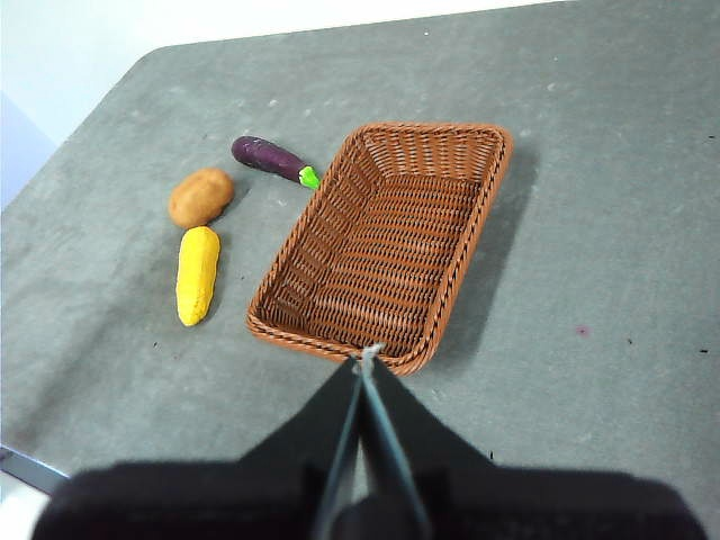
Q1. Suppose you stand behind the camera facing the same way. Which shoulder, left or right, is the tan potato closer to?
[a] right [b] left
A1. b

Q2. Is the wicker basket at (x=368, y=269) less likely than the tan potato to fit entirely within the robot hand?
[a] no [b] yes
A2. b

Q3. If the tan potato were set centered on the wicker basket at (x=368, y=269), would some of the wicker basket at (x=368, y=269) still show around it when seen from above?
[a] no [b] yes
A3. b

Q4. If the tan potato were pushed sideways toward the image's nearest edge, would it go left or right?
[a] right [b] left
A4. b

